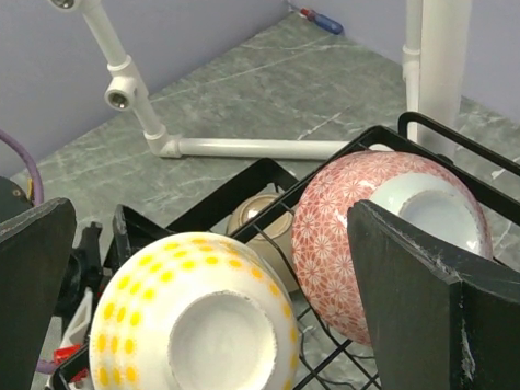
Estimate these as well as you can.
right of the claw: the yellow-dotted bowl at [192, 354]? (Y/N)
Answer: N.
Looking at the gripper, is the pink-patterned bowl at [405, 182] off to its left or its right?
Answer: Right.
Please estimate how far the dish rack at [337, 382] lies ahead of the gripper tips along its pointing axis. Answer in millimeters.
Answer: 37 mm.
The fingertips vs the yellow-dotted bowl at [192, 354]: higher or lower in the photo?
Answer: Higher.
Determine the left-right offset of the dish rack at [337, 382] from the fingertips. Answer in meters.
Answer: Right: 0.11 m.
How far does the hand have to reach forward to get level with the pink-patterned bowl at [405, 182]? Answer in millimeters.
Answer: 63 mm.
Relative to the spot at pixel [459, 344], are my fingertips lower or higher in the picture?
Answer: Higher.
